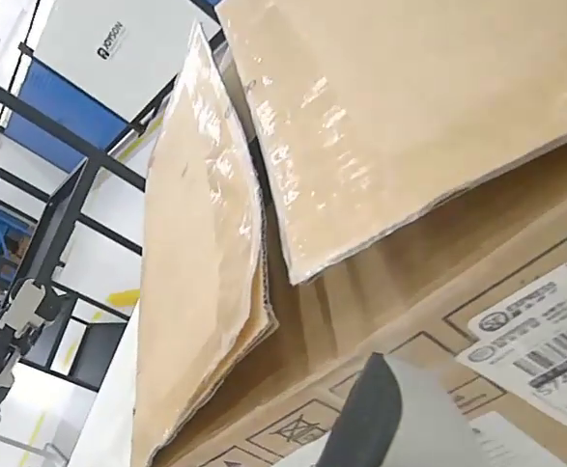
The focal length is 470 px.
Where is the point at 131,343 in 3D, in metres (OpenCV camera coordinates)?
(-0.229, 0.171, 0.680)

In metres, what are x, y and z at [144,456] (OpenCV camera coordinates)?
(-0.057, 0.096, 0.180)

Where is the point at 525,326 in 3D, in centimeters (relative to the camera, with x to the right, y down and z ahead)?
(7.1, 2.9, 16.0)

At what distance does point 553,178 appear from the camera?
142 millimetres

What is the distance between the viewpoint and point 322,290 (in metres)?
0.180

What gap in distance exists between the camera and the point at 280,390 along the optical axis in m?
0.164

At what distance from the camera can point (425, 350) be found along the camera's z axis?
0.160 metres

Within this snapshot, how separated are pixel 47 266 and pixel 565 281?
0.799 metres

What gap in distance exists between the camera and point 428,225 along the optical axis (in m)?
0.163

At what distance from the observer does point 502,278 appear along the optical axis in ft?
0.481

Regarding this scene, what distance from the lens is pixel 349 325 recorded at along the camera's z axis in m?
0.162

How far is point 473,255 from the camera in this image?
0.477 feet

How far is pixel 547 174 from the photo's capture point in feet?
0.473
